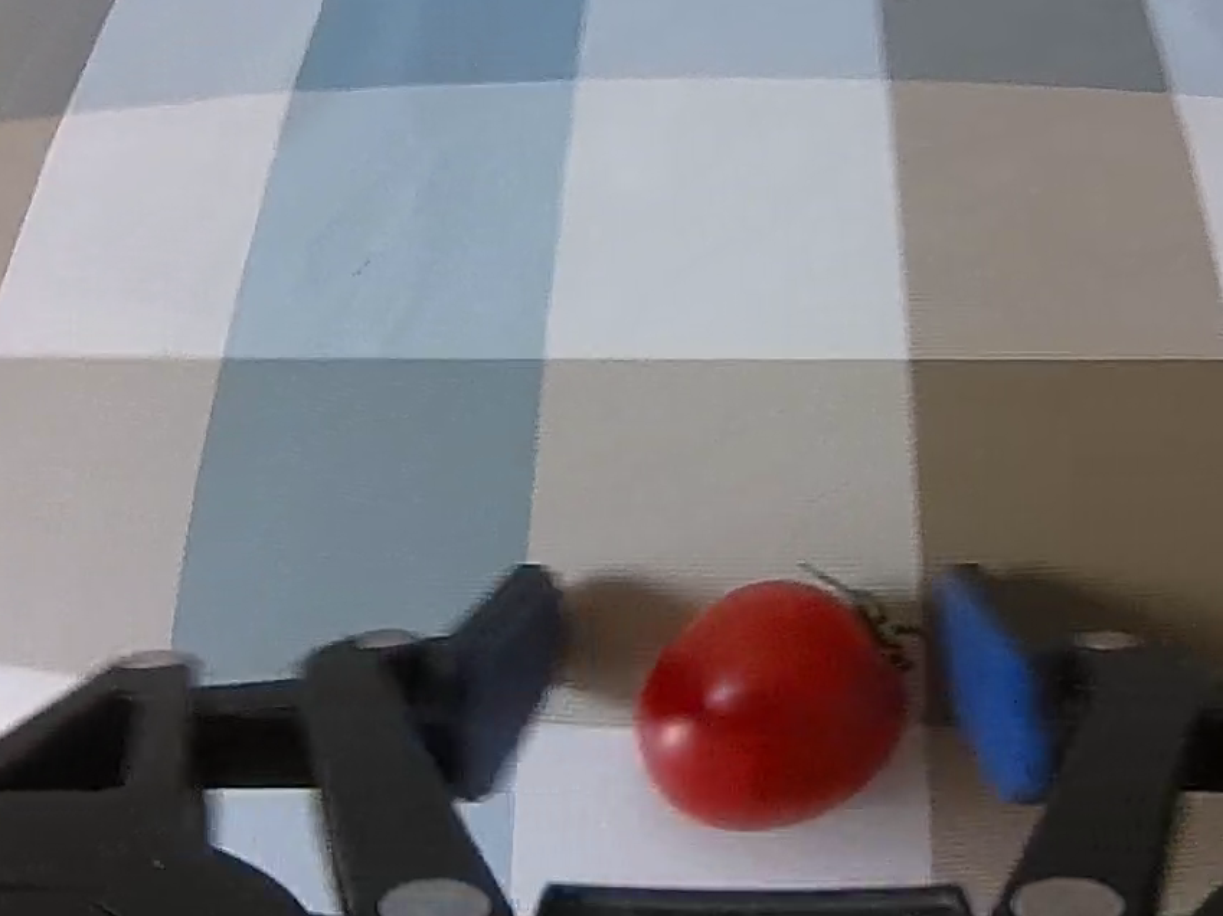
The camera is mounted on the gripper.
Before I do anything, I need to know how wide the red tomato located at [775, 705] is. (Unit: cm) Leave out the unit.
=> 3.5
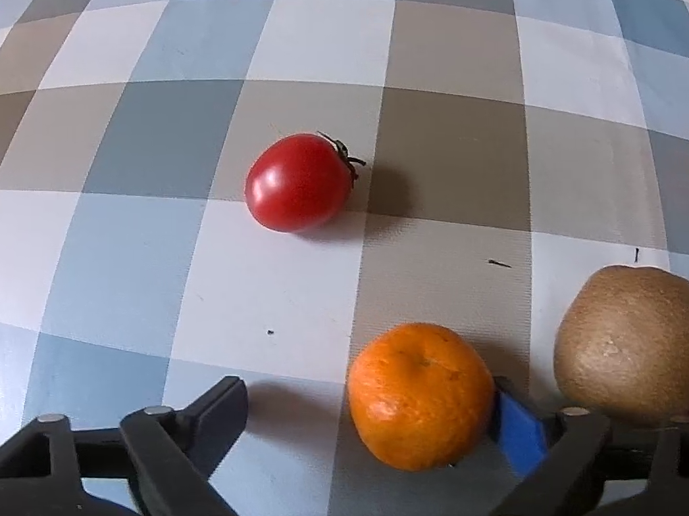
Before I do anything, I need to know how wide the tomato located at [300, 182] is. (Unit: cm) Leave out the unit.
=> 3.4
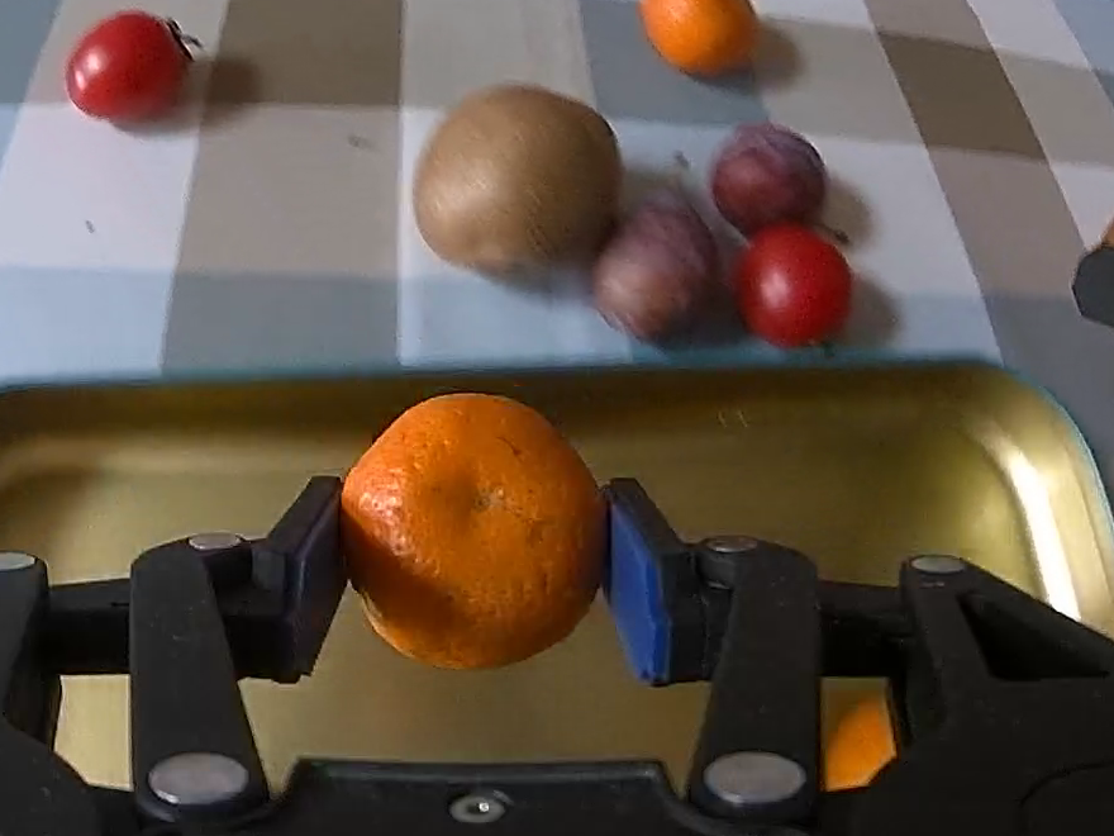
Before I do anything, I need to know how wide the brown kiwi-like fruit located at [519, 177] is. (Unit: cm) Leave out the unit.
=> 5.5
